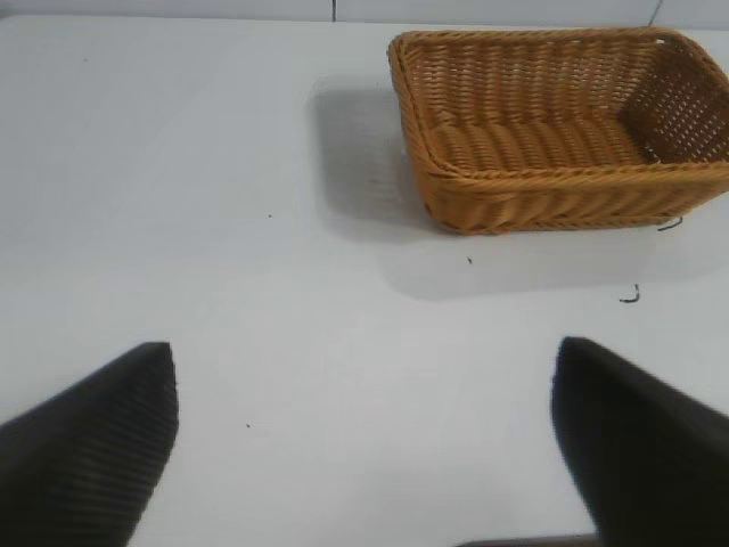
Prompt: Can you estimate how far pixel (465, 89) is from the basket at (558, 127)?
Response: 97 millimetres.

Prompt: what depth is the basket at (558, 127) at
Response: 557 millimetres.

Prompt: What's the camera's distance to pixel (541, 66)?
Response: 534 millimetres.

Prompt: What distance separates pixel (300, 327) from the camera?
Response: 416 millimetres.

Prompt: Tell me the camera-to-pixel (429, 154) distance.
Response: 411 millimetres.

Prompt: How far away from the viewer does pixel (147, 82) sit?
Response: 578 millimetres.

